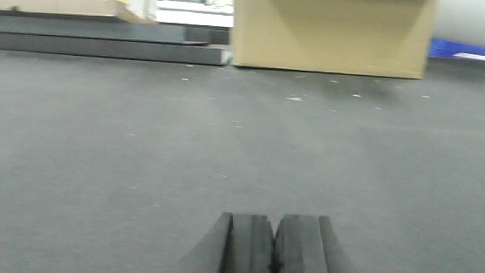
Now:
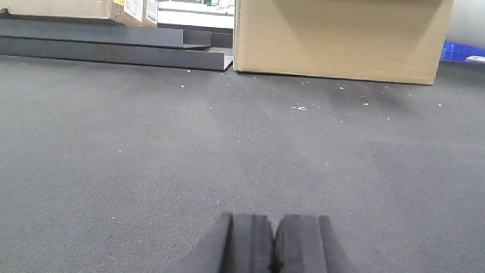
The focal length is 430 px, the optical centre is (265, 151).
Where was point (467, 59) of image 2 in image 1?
[455, 56]
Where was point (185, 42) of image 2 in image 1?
[185, 38]
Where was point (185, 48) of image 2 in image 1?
[185, 44]
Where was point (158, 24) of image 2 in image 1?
[158, 22]
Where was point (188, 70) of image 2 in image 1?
[189, 64]
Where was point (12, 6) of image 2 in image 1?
[20, 4]
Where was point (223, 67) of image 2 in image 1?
[223, 62]
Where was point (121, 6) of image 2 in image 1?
[125, 4]
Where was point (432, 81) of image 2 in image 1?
[419, 75]
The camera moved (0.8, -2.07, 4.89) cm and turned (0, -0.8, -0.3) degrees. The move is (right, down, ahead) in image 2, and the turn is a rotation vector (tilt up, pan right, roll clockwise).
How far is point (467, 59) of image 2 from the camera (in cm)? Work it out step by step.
Match in image 1: (455, 56)
Lens distortion: small
With the camera's turn undone = (455, 56) rotated by (0, 0.8, 0.3) degrees = (463, 56)
Shift in x = 463 − 467 = -4 px, too small to triangulate
Estimated depth ≈ 148.2 cm
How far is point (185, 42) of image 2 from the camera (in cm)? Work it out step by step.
Match in image 1: (185, 38)
Lens distortion: small
With the camera's turn undone = (185, 38) rotated by (0, 0.8, 0.3) degrees = (192, 38)
Shift in x = 192 − 185 = 7 px, too small to triangulate
Estimated depth ≈ 98.9 cm
